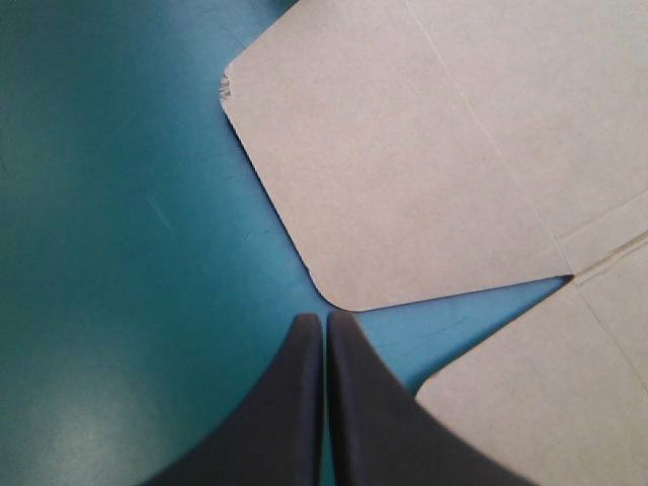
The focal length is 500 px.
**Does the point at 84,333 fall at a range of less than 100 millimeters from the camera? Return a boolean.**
false

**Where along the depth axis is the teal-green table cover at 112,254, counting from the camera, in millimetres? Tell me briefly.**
213 millimeters, roughly.

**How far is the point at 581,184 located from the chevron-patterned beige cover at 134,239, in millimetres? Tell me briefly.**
This photo doesn't show any chevron-patterned beige cover.

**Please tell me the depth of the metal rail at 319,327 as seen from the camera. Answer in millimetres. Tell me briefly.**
I can't tell, because I don't see any metal rail.

